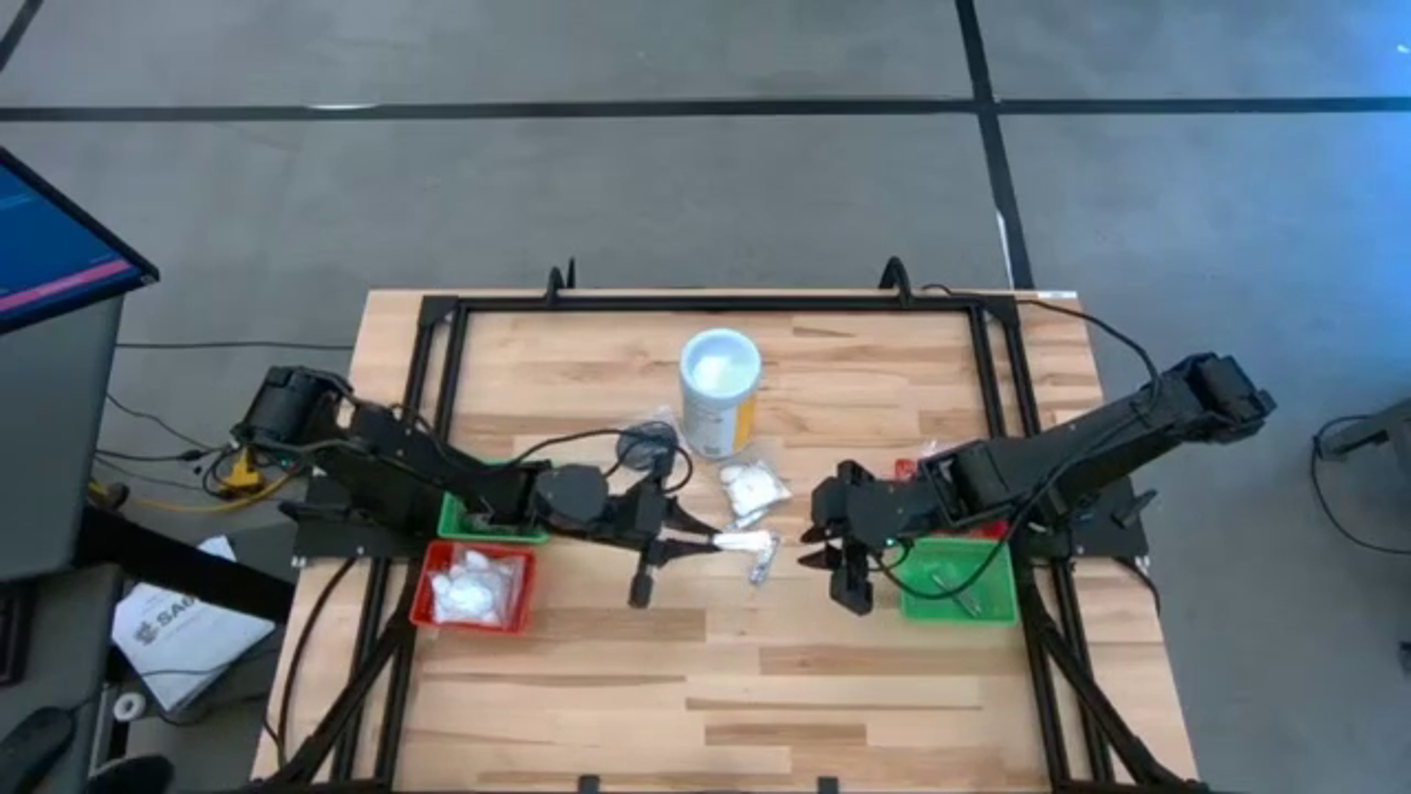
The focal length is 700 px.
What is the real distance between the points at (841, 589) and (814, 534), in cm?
12.5
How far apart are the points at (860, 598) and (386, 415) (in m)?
0.521
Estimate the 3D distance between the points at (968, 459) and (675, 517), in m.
0.332
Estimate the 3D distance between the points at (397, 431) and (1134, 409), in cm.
71.5
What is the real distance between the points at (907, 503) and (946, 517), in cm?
5.6
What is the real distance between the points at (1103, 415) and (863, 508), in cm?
24.4
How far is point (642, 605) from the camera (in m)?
0.781
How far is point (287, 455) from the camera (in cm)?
68.1
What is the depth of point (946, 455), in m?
0.713
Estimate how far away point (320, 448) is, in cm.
67.1
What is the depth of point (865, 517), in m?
0.690
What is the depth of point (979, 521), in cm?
68.7
